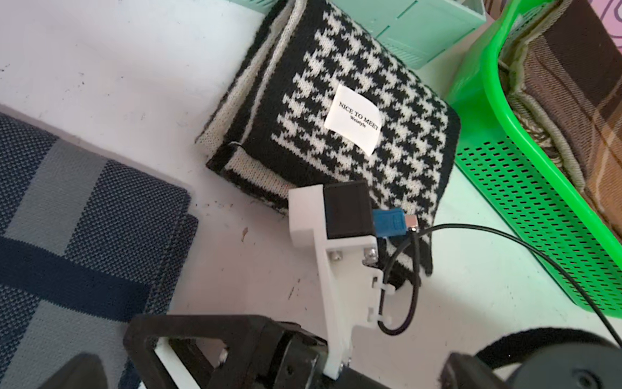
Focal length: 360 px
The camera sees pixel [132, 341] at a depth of 0.183 m.
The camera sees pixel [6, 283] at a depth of 0.177 m.
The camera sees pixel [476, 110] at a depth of 0.361 m.
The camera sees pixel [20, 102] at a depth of 0.211 m.
